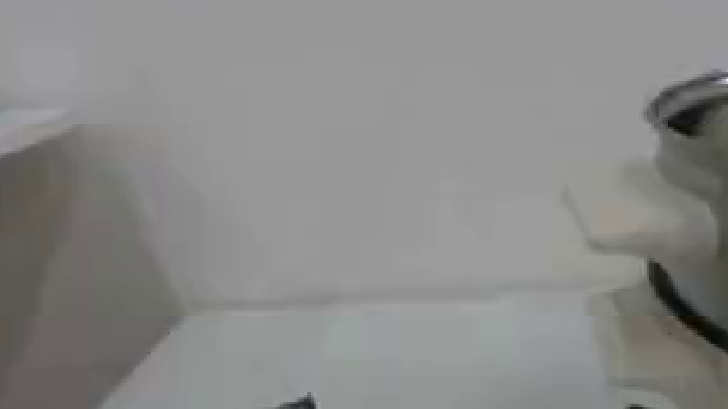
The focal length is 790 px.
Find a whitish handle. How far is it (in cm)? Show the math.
Location: (647, 221)
Endpoints: (569, 202), (715, 215)
Size in the image = √((715 − 569)² + (215 − 202)²) = 147 px
Actual size ≈ 5.7 cm
Distance from the camera = focal length × actual size / size in the image = 790 × 5.7 / 147 = 30.6 cm
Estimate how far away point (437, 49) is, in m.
0.679
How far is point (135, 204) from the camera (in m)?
0.756
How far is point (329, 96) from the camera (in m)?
0.703
